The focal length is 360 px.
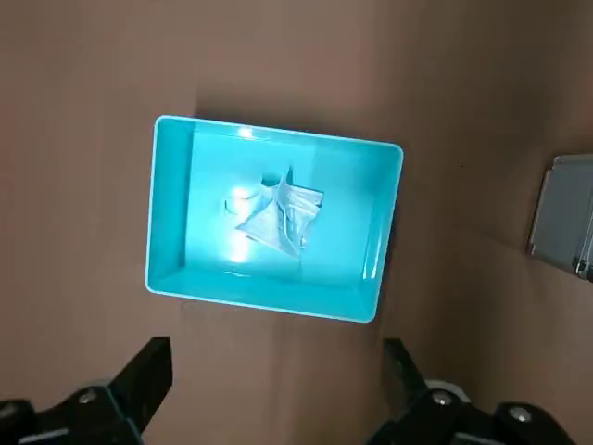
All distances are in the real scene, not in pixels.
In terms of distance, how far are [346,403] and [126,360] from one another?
0.394 meters

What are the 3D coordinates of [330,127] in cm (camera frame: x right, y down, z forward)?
(5.0, -15.4, 55.3)

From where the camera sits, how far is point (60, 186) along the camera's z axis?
1.916ft

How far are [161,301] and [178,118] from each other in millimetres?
314

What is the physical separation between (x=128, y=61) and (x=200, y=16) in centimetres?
13.1

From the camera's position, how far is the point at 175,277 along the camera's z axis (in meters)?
0.554

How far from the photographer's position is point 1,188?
23.17 inches

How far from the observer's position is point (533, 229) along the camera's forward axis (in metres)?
0.558

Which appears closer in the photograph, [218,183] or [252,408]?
[218,183]

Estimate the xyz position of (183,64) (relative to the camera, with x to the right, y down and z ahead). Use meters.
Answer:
(-0.175, -0.250, 0.547)

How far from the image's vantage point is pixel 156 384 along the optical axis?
0.127 metres

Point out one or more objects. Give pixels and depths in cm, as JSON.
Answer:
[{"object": "used mask", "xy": [273, 213], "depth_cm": 51.6}]

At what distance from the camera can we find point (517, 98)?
21.06 inches

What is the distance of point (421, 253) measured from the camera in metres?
0.578

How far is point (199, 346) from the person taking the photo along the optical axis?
0.618 meters

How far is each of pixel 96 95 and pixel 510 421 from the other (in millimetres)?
650

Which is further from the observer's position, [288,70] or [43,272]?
[43,272]

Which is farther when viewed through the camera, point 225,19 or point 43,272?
point 43,272
